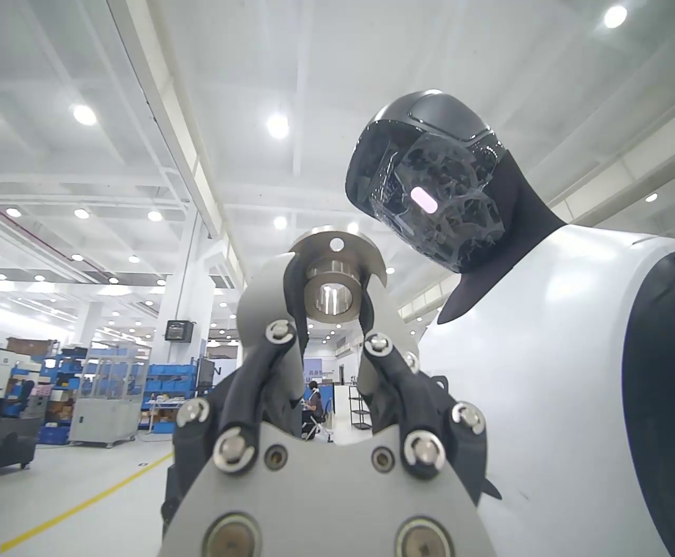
**Question:** I want the one farther from the camera, the spot at pixel (x=171, y=369) or the spot at pixel (x=425, y=400).
**Answer:** the spot at pixel (x=171, y=369)

**Question:** Which is the more faraway one, the spot at pixel (x=66, y=296) or the spot at pixel (x=468, y=455)?
**Answer:** the spot at pixel (x=66, y=296)

**Question:** From where the camera is, is the spot at pixel (x=270, y=384) the more distant one compared to the spot at pixel (x=65, y=237)? Return a boolean.
**Answer:** false

**Question:** How far from the spot at pixel (x=425, y=400) is the spot at pixel (x=121, y=205)? In feet, please.
**Answer:** 21.7 feet

